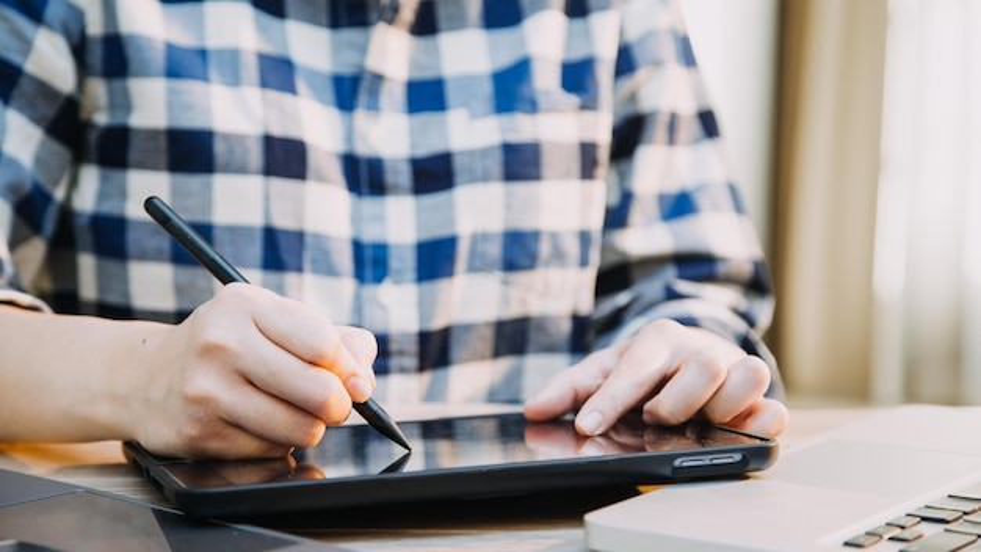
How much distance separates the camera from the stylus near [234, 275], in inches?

27 inches

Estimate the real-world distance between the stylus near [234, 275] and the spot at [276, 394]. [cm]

7 centimetres

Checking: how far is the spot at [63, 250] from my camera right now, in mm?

967 millimetres

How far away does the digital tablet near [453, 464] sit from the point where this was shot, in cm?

60 centimetres

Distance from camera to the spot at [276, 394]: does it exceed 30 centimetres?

Yes

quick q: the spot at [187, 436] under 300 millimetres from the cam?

No

